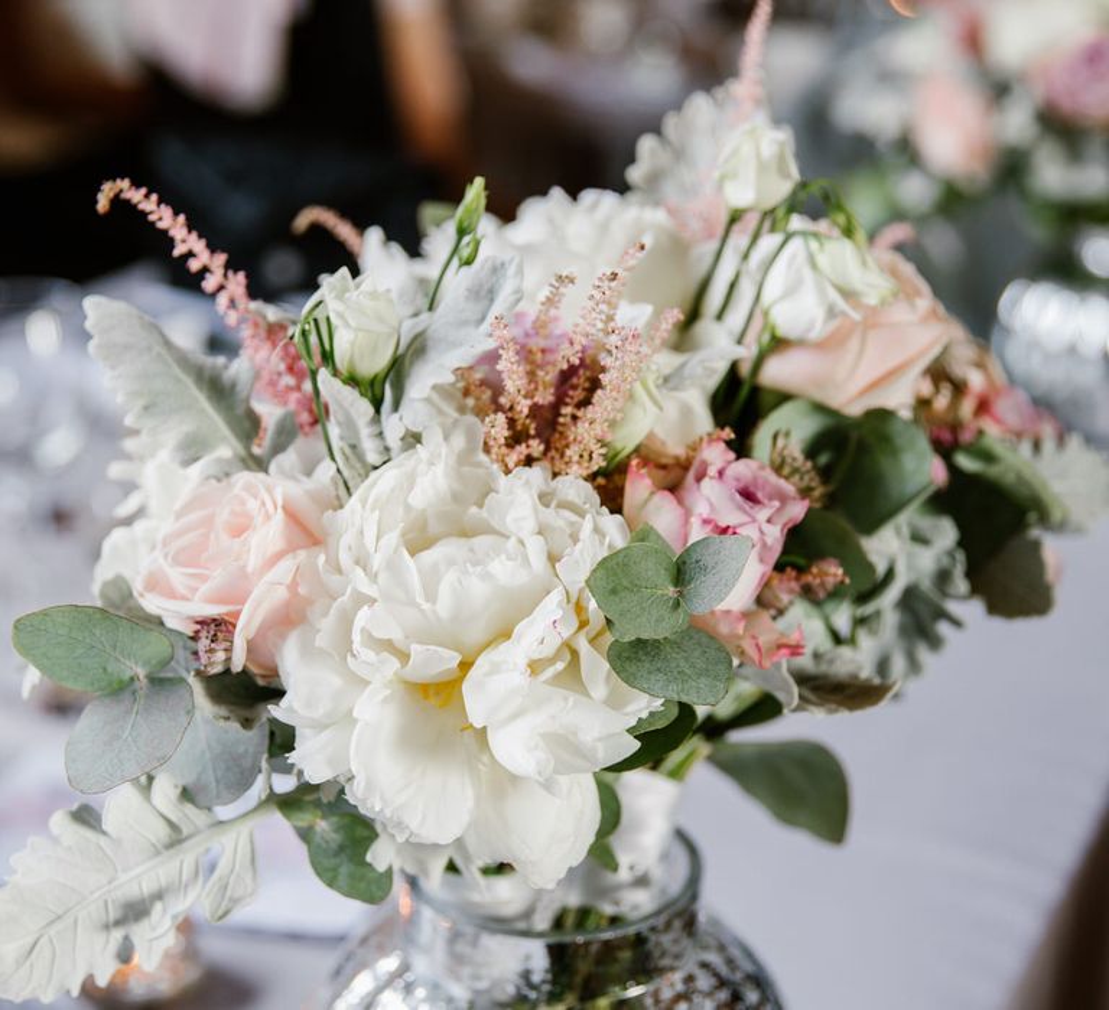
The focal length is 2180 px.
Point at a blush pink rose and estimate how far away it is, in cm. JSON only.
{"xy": [237, 561], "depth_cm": 63.0}
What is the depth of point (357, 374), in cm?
64.4
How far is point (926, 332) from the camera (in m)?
0.695
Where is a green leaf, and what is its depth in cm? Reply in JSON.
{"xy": [172, 385], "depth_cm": 68.1}
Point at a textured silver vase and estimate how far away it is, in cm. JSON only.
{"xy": [556, 951], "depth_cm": 71.8}
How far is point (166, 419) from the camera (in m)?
0.681
